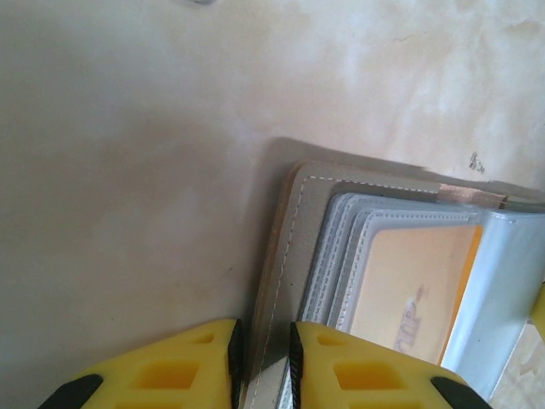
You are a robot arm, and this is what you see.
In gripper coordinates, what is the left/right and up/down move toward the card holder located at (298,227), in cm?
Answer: 0.7 cm to the right; 2.8 cm up
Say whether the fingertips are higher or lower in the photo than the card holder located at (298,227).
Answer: lower
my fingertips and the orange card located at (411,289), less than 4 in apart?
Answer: yes
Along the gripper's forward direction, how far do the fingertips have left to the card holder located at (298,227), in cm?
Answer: ~0.8 cm
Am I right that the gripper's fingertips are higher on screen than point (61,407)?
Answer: yes
